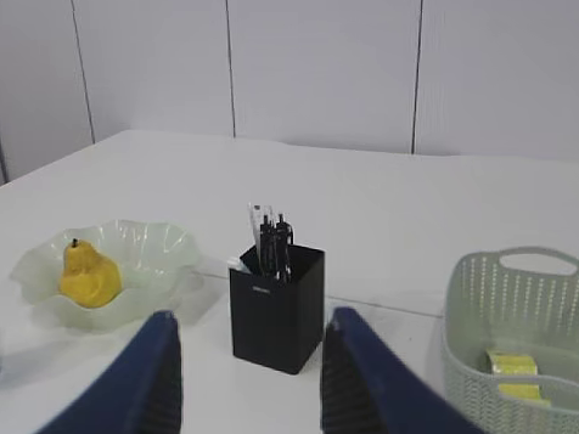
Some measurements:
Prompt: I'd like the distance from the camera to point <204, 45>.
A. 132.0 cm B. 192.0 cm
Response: A

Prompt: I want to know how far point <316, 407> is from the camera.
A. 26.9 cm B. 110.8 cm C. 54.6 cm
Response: C

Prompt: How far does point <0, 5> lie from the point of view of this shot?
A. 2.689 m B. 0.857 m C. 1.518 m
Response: C

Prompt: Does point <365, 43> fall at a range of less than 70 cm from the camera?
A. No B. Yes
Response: A

